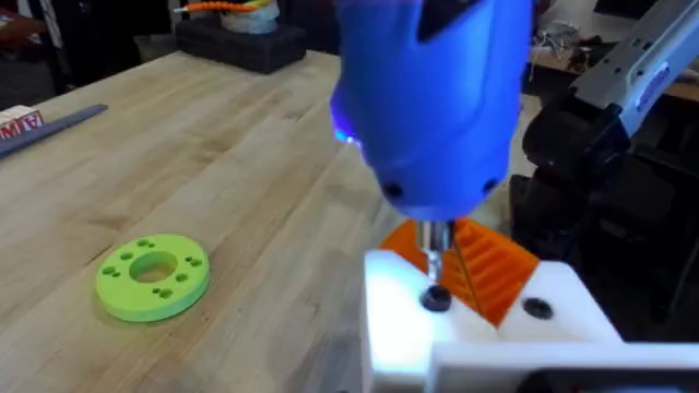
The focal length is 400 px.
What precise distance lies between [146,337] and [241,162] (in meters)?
0.271

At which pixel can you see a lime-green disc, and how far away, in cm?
(154, 280), 35.0 cm

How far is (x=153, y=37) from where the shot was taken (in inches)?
78.42

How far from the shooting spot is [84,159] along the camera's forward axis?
49.7 centimetres

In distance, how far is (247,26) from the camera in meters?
0.801

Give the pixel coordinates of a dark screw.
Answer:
[436,300]

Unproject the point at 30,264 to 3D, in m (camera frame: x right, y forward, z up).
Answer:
(-0.283, 0.355, -0.057)

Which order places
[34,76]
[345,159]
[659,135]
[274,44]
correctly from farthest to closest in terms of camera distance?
[34,76] > [659,135] > [274,44] > [345,159]

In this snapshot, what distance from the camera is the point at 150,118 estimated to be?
1.978 feet

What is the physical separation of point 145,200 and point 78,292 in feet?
0.437

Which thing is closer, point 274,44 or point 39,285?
point 39,285

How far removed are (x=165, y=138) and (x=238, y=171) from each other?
5.39 inches

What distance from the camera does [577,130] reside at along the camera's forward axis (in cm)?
38.2

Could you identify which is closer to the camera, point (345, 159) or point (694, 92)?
point (345, 159)

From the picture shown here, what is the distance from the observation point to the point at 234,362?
0.300 meters

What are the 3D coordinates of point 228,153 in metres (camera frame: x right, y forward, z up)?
(-0.161, 0.544, 0.064)

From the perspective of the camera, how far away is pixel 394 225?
454 millimetres

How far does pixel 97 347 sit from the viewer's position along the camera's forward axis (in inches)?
11.75

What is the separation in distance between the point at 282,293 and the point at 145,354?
0.378 ft
